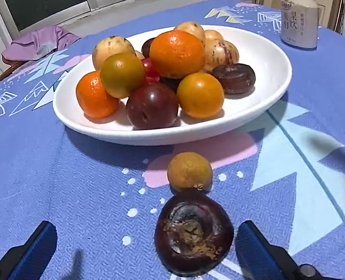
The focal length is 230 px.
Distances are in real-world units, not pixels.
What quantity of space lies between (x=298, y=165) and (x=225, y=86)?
94 mm

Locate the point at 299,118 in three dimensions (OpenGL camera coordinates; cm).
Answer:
(11.9, 2.3, -18.8)

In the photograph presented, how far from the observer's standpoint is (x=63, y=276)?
113 mm

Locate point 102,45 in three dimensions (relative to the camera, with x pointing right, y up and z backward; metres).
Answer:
(-0.065, 0.094, -0.199)

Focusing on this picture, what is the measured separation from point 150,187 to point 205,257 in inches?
2.76

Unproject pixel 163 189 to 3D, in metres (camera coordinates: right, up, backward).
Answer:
(-0.006, -0.035, -0.155)

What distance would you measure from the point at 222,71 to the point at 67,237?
19.2 cm

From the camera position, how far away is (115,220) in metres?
0.14

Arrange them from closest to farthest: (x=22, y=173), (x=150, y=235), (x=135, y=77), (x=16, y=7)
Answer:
(x=150, y=235), (x=135, y=77), (x=22, y=173), (x=16, y=7)

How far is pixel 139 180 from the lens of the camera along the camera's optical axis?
16.4 cm

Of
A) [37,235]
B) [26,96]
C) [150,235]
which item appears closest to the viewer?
[37,235]

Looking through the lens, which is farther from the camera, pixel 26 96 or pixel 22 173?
pixel 26 96

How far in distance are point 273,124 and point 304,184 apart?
0.210 feet

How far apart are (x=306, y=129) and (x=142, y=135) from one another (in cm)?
14.3

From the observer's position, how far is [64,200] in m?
0.16

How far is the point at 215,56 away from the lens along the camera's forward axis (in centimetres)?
22.1

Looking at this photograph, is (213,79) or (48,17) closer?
(213,79)

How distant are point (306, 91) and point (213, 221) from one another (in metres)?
0.20

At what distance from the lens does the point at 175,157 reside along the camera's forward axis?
146mm

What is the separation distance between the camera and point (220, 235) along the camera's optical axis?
0.349 feet

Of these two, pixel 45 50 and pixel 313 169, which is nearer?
pixel 313 169

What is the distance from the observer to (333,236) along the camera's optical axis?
0.11 meters

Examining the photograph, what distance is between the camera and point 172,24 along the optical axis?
452 millimetres
